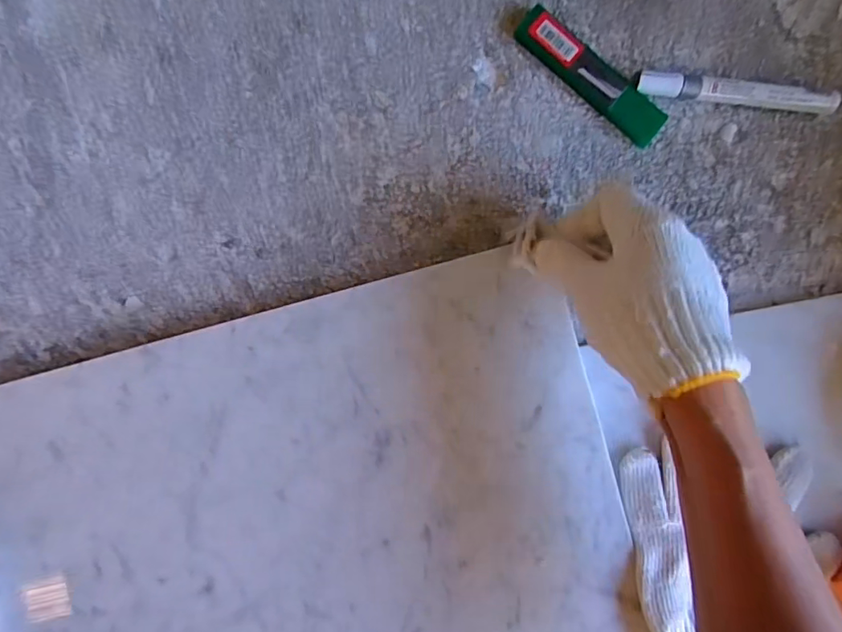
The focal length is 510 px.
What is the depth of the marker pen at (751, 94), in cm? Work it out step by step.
Opposite edges: (637, 81), (840, 103)
True span parallel to the image plane ~ 13.8 cm
Span in pixels = sqrt((840 - 637)**2 + (103 - 81)**2) = 204 px
Distance from the camera = focal length * true span / span in pixels = 510 * 13.8 / 204 = 34.5 cm
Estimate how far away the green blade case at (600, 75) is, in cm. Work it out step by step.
Opposite edges: (522, 17), (656, 134)
True span parallel to the image plane ~ 11.7 cm
Span in pixels = sqrt((656 - 522)**2 + (134 - 17)**2) = 178 px
Distance from the camera = focal length * true span / span in pixels = 510 * 11.7 / 178 = 33.5 cm
